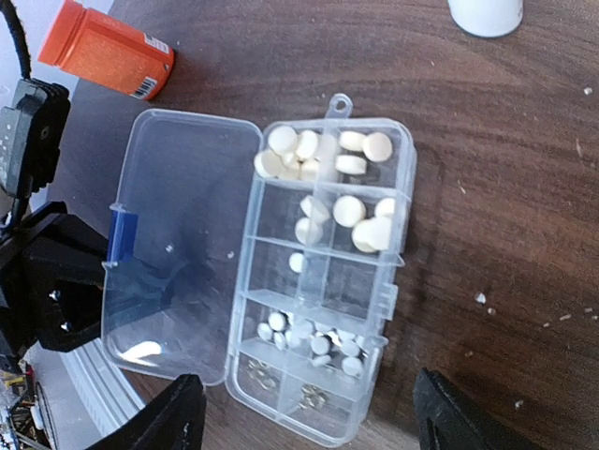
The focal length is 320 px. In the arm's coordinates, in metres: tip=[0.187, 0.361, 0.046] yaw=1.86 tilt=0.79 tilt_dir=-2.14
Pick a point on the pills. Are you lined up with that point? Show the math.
Pills: pixel (351, 211)
Spot straight below the gripper: (348, 369)
Gap right in the image ≈ 0.005 m
Gap up in the image ≈ 0.062 m
Image right, in the arm's axes = (cos(yaw), sin(yaw)) = (cos(1.86), sin(1.86)) = (-0.285, 0.958)
Image up, in the arm's axes = (-sin(yaw), cos(yaw)) = (-0.958, -0.285)
Move = gap right · image right + gap up · image up = 0.005 · (-0.285, 0.958) + 0.062 · (-0.958, -0.285) = (-0.061, -0.013) m
New position = tip + move = (0.187, 0.361) + (-0.061, -0.013) = (0.126, 0.348) m
Length of the move = √((-0.061)² + (-0.013)²) = 0.062 m
Lined up (within 0.02 m)? 0.062 ≥ 0.02, so no
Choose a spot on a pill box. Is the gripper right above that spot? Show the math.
Pill box: pixel (351, 281)
Spot straight below the gripper: (348, 369)
Gap right in the image ≈ 0.001 m
Gap up in the image ≈ 0.036 m
Image right, in the arm's axes = (cos(yaw), sin(yaw)) = (cos(1.86), sin(1.86)) = (-0.285, 0.958)
Image up, in the arm's axes = (-sin(yaw), cos(yaw)) = (-0.958, -0.285)
Move = gap right · image right + gap up · image up = 0.001 · (-0.285, 0.958) + 0.036 · (-0.958, -0.285) = (-0.035, -0.009) m
New position = tip + move = (0.187, 0.361) + (-0.035, -0.009) = (0.152, 0.352) m
Length of the move = √((-0.035)² + (-0.009)²) = 0.036 m
Lined up (within 0.02 m)? 0.036 ≥ 0.02, so no
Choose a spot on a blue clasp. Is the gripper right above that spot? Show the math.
Blue clasp: pixel (122, 234)
Spot straight below the gripper: (348, 369)
Gap right in the image ≈ -0.084 m
Gap up in the image ≈ 0.055 m
Image right, in the arm's axes = (cos(yaw), sin(yaw)) = (cos(1.86), sin(1.86)) = (-0.285, 0.958)
Image up, in the arm's axes = (-sin(yaw), cos(yaw)) = (-0.958, -0.285)
Move = gap right · image right + gap up · image up = -0.084 · (-0.285, 0.958) + 0.055 · (-0.958, -0.285) = (-0.029, -0.096) m
New position = tip + move = (0.187, 0.361) + (-0.029, -0.096) = (0.158, 0.265) m
Length of the move = √((-0.029)² + (-0.096)²) = 0.100 m
Lined up (within 0.02 m)? 0.100 ≥ 0.02, so no
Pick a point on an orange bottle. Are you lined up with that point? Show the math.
Orange bottle: pixel (108, 52)
Spot straight below the gripper: (348, 369)
Gap right in the image ≈ -0.147 m
Gap up in the image ≈ 0.190 m
Image right, in the arm's axes = (cos(yaw), sin(yaw)) = (cos(1.86), sin(1.86)) = (-0.285, 0.958)
Image up, in the arm's axes = (-sin(yaw), cos(yaw)) = (-0.958, -0.285)
Move = gap right · image right + gap up · image up = -0.147 · (-0.285, 0.958) + 0.190 · (-0.958, -0.285) = (-0.140, -0.195) m
New position = tip + move = (0.187, 0.361) + (-0.140, -0.195) = (0.047, 0.166) m
Length of the move = √((-0.140)² + (-0.195)²) = 0.240 m
Lined up (within 0.02 m)? 0.240 ≥ 0.02, so no
